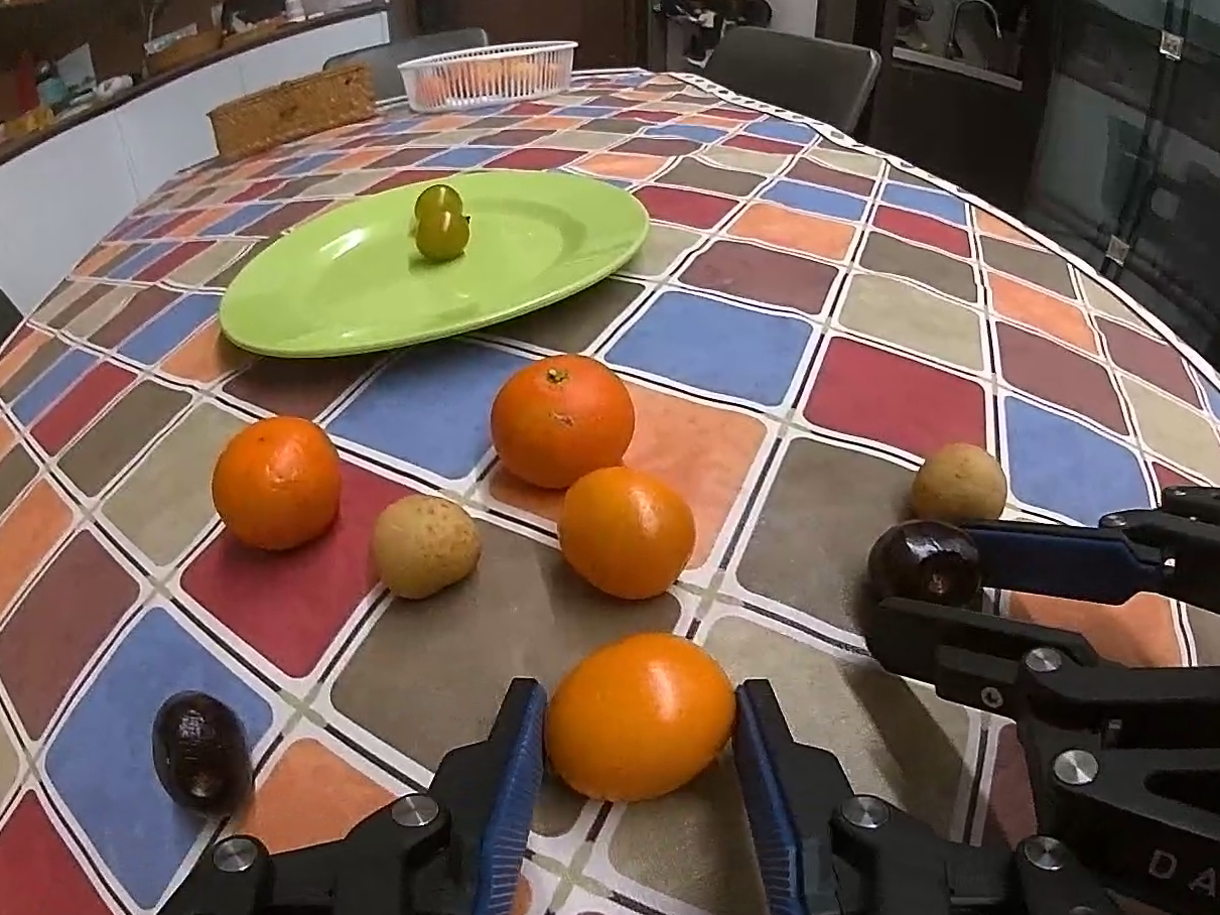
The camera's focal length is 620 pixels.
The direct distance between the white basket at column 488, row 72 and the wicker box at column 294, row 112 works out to 12 inches.
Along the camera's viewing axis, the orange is 4 inches out.
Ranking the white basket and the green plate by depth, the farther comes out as the white basket.
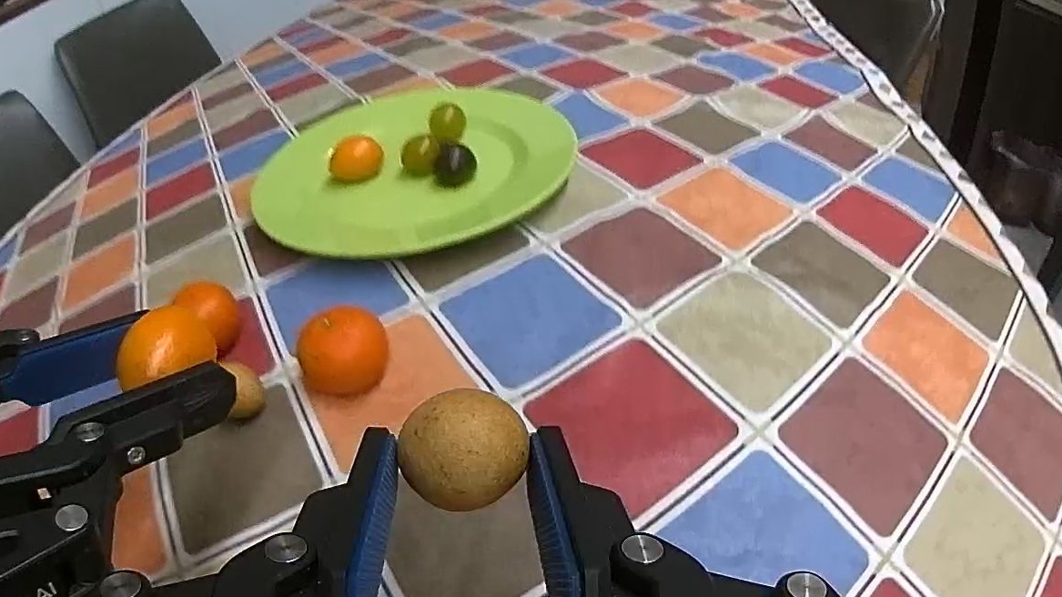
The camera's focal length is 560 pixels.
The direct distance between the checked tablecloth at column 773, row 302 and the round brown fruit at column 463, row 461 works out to 8 inches.
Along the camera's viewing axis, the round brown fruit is 4 inches out.
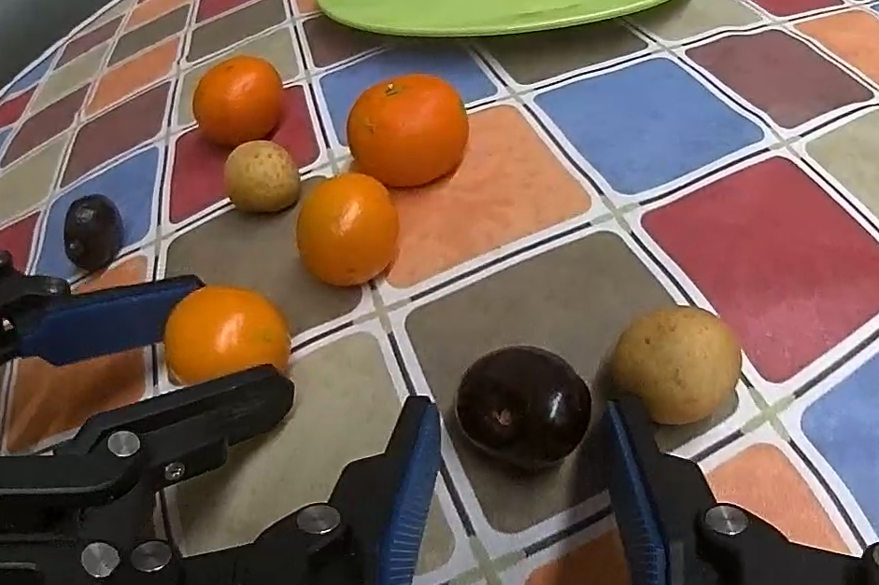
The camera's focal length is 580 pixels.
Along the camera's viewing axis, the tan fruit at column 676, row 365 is 4 inches out.
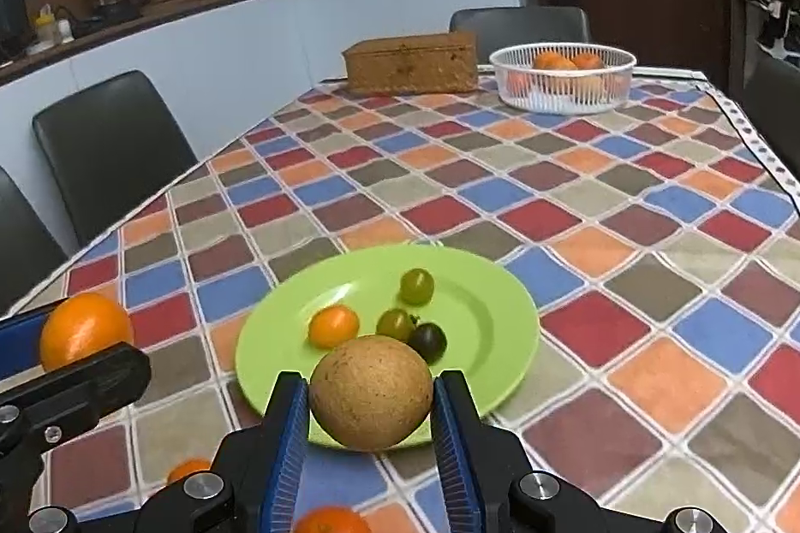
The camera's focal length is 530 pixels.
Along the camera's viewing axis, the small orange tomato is 15 inches out.
